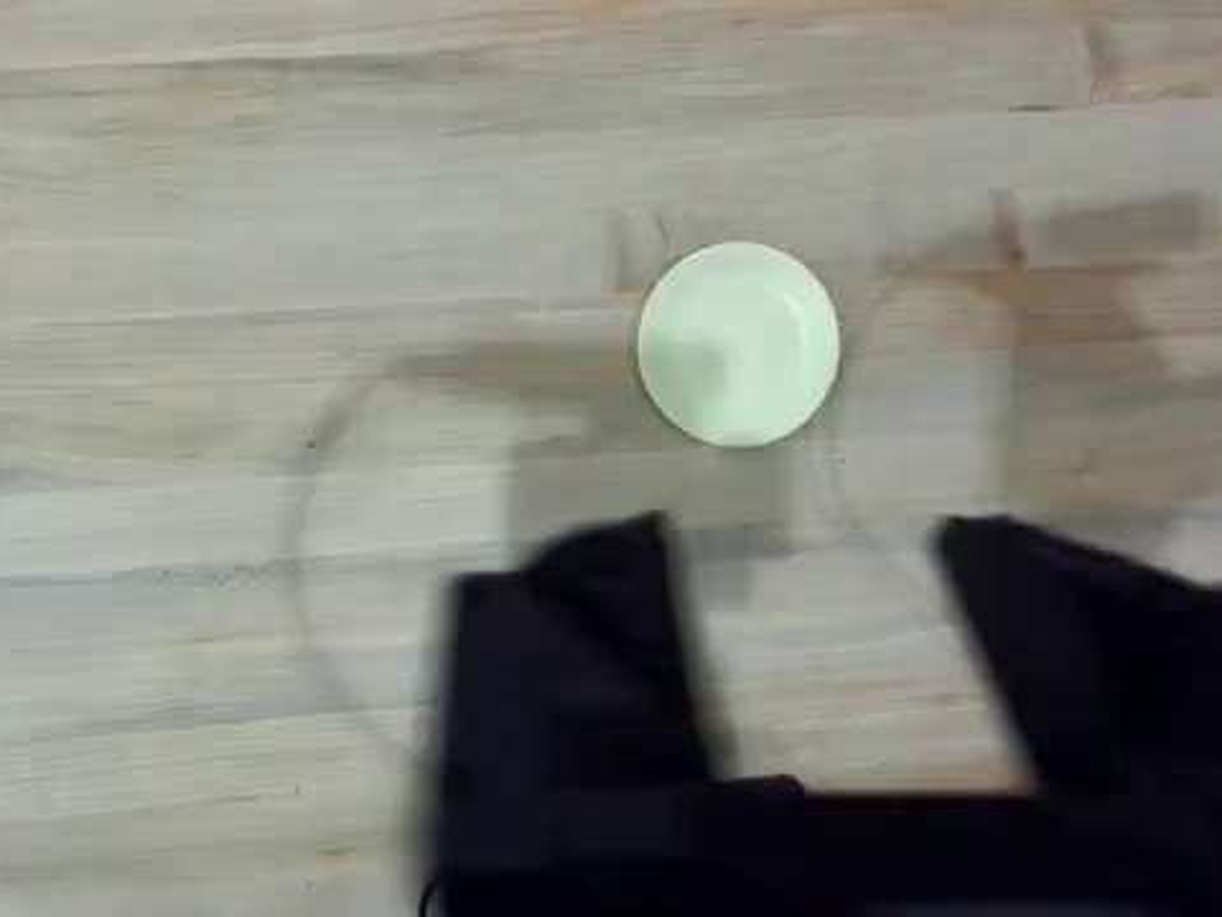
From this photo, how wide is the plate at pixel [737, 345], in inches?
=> 4.6 in
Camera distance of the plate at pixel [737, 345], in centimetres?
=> 52.8 cm
